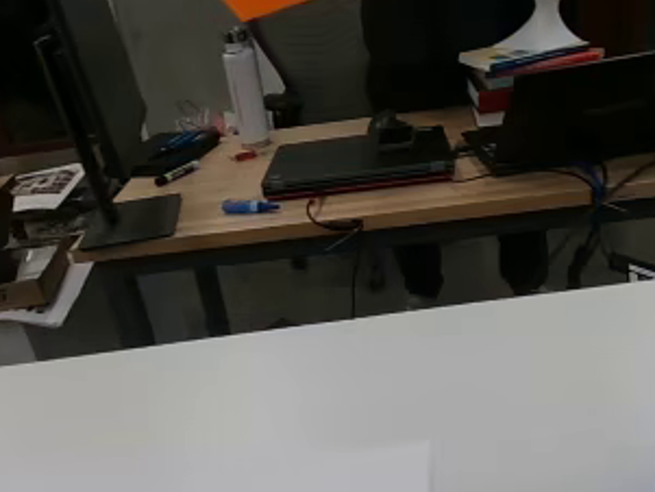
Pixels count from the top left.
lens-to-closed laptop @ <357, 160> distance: 1.27 metres.
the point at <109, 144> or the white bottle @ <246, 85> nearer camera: The point at <109, 144>.
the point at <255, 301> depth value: 2.36 metres.
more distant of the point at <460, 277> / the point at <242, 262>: The point at <460, 277>.
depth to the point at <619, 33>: 2.34 metres.
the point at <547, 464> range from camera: 0.47 metres.
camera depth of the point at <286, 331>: 0.66 metres.
